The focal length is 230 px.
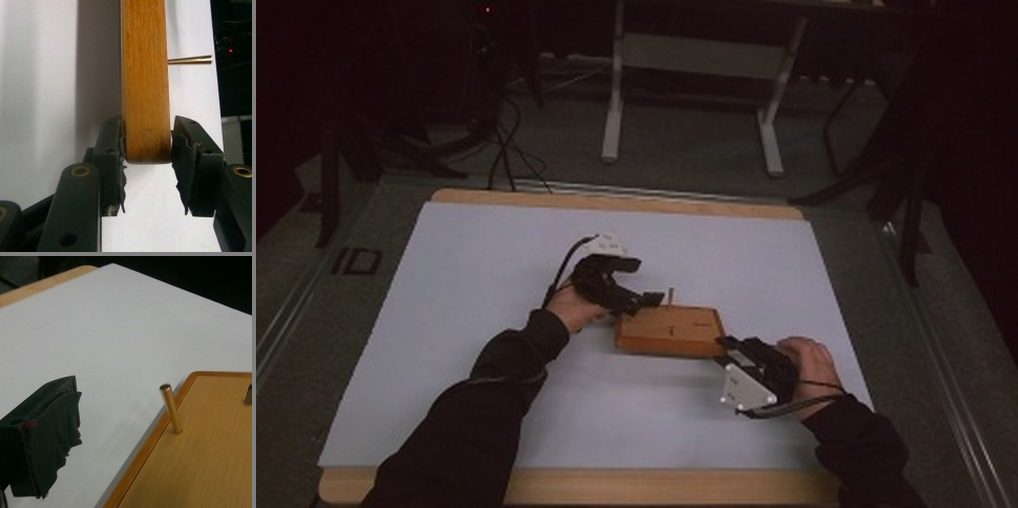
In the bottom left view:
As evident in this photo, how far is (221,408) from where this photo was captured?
18.7 cm

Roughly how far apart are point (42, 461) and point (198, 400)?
0.16 meters

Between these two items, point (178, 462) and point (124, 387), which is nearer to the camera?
point (178, 462)

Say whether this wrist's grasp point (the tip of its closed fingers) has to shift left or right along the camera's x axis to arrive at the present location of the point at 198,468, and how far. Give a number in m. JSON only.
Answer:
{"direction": "right", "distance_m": 0.027}

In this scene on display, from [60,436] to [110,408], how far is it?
0.13 m

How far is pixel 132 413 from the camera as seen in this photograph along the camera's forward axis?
0.21 metres

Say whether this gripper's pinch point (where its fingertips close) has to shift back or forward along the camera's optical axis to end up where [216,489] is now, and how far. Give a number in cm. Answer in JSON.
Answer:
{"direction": "forward", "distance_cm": 2.4}

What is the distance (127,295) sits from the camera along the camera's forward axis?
0.37 meters

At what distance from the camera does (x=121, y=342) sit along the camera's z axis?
11.05 inches

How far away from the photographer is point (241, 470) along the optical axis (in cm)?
14.0

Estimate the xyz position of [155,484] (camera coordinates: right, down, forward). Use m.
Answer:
(0.020, 0.067, 0.147)

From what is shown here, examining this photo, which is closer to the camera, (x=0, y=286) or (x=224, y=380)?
(x=224, y=380)

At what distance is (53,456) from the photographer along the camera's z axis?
0.08 meters

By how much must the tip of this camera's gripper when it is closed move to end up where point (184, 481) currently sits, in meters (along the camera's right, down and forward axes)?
(0.016, 0.057, 0.033)

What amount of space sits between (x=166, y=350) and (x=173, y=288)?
20.1 centimetres

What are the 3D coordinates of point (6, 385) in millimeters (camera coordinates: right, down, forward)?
(-105, 3, 215)

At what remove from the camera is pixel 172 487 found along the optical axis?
0.470 ft

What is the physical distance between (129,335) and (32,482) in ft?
0.80

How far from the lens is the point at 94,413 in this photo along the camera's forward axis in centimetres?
20.4

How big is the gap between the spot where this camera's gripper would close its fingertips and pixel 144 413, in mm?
100

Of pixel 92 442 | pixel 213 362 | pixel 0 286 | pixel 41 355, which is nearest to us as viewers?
pixel 92 442

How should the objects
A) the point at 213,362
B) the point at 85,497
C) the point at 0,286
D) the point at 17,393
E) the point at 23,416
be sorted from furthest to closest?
the point at 0,286, the point at 213,362, the point at 17,393, the point at 85,497, the point at 23,416

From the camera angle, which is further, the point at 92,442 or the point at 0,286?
the point at 0,286

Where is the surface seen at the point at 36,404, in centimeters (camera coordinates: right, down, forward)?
(-2.7, 0.7, 7.3)

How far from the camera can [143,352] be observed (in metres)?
0.27

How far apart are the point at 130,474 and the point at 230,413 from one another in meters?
0.09

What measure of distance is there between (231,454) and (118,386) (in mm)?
121
